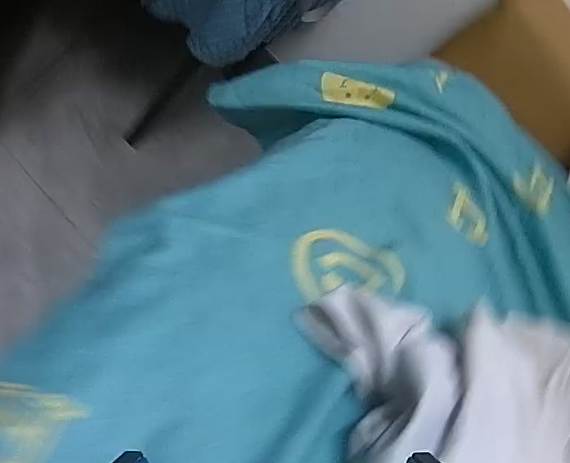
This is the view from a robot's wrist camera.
From the lens, the sheet near (193, 370) is about 21.4 centimetres away.
Pixel (368, 250) lies at a distance from the sheet near (193, 370) of about 14.4 centimetres.
The range from the camera to pixel (189, 454) is 18.8 centimetres.
The z-distance from the camera to pixel (306, 208) is 32.2 centimetres.
The estimated depth of pixel (547, 262) from the camera is 49.7 centimetres.
Measured from the camera, pixel (368, 250) is 32.9 centimetres away.
